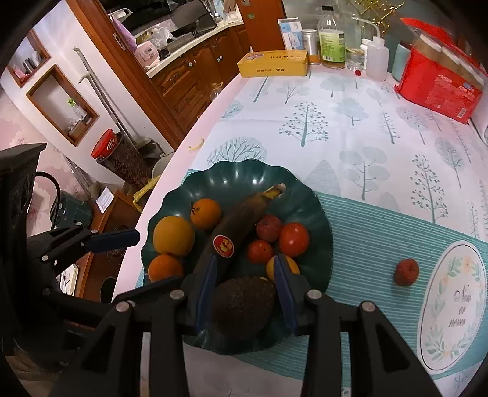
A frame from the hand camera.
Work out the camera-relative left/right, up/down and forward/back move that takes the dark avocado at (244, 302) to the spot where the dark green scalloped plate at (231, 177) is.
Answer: left 0.018 metres; up 0.124 metres; forward 0.106 metres
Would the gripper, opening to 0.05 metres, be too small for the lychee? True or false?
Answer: false
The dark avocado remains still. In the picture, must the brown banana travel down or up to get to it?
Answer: down
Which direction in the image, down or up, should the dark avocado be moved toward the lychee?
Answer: up
